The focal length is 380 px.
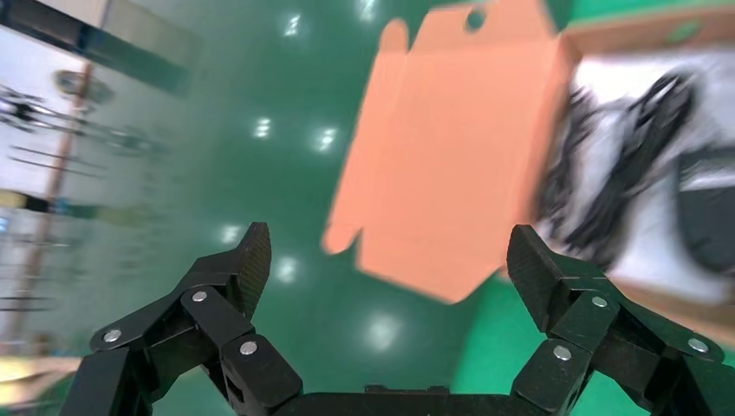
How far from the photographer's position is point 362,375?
430 millimetres
